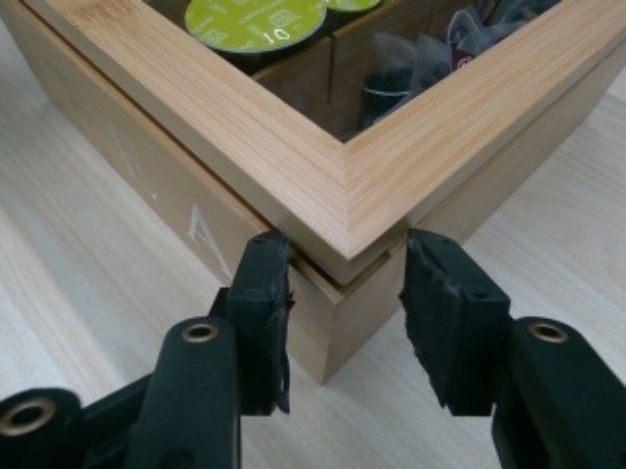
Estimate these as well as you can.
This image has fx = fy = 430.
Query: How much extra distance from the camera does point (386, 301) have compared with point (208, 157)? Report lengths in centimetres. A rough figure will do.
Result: 4 centimetres.
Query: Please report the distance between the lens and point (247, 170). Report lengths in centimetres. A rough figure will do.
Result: 9 centimetres.
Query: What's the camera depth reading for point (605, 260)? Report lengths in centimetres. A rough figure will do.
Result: 20 centimetres.
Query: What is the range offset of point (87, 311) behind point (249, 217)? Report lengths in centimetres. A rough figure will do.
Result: 8 centimetres.
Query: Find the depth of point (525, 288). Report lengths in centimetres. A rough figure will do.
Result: 19 centimetres.
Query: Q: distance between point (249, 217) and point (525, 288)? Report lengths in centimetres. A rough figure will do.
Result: 14 centimetres.
